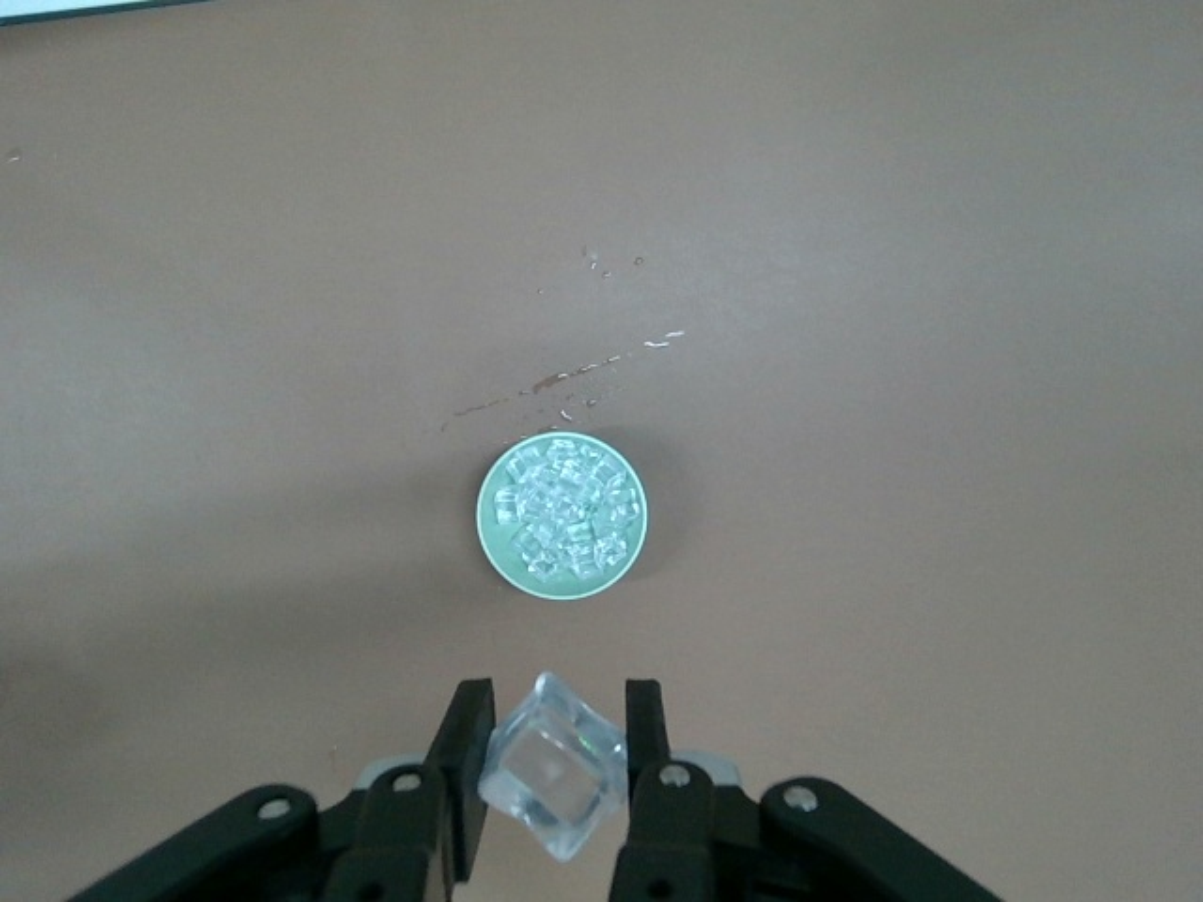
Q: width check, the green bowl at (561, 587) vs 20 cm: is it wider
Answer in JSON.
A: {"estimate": false}
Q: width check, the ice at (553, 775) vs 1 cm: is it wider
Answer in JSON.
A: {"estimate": true}
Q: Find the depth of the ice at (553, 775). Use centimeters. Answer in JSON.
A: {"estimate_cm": 14.6}
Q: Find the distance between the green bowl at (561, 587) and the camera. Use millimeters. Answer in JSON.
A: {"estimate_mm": 589}
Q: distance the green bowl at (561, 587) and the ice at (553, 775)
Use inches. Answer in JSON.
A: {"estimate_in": 17.5}
